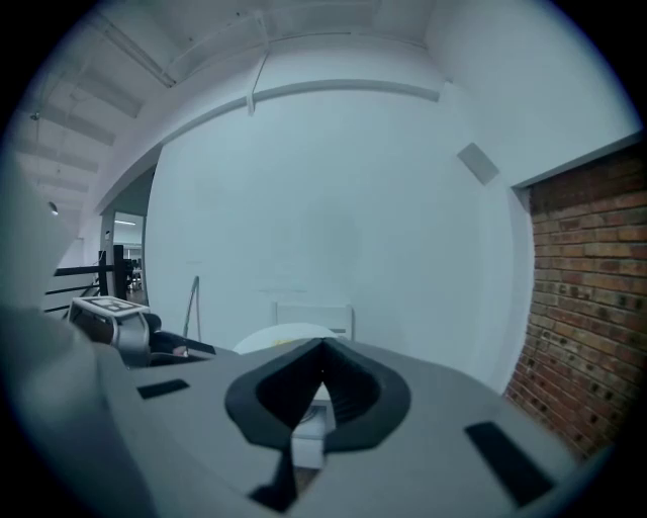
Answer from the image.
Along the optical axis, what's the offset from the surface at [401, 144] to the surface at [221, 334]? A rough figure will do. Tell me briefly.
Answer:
About 4 in further away.
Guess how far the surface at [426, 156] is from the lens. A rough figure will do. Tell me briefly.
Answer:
Close to 24 in.
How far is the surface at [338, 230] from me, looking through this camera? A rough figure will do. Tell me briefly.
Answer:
Roughly 26 in from the viewpoint.
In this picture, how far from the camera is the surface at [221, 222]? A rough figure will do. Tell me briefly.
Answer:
Maybe 28 in.
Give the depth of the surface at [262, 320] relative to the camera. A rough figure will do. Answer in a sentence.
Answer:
Its depth is about 27 in.
